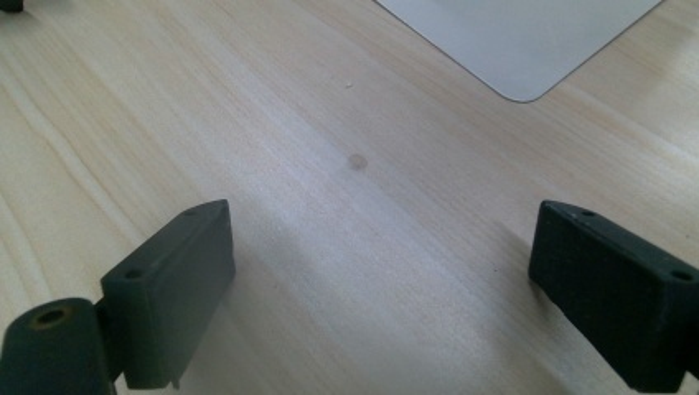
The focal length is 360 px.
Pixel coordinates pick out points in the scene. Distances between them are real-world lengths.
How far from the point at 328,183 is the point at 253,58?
0.210 feet

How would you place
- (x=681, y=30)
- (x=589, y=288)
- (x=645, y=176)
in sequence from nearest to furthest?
(x=589, y=288), (x=645, y=176), (x=681, y=30)

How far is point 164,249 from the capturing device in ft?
0.213

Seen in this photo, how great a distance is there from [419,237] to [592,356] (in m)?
0.052

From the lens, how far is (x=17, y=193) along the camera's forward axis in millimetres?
113

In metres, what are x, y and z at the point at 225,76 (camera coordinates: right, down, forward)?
(-0.047, -0.046, 0.135)

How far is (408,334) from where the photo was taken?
0.304 ft

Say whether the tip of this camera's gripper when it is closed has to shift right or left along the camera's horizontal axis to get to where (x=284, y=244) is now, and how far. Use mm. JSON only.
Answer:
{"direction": "left", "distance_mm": 28}

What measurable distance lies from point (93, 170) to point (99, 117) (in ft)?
0.074

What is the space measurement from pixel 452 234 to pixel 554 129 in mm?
56

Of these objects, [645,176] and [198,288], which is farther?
[645,176]

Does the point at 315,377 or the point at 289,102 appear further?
the point at 289,102

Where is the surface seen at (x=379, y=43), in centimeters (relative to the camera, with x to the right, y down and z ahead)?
(1.2, -6.1, 14.2)

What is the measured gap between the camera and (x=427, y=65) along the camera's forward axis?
137mm

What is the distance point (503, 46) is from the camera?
0.459 ft

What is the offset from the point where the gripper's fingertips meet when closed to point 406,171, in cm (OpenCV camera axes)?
(1.0, -1.5, 0.3)

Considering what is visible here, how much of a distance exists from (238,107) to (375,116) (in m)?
0.049

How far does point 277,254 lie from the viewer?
10.3cm

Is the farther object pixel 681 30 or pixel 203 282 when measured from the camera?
pixel 681 30

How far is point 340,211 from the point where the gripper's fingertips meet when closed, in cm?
1.2

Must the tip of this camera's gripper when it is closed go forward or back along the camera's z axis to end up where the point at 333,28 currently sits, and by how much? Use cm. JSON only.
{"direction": "forward", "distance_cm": 3.4}

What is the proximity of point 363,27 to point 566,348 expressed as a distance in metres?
0.132

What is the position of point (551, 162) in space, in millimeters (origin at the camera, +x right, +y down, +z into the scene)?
(66, -11, 116)

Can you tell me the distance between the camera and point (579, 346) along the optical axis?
0.091 m

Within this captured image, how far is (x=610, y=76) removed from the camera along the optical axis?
0.437ft

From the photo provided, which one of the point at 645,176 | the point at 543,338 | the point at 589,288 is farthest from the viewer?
the point at 645,176

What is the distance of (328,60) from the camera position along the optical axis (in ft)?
0.454
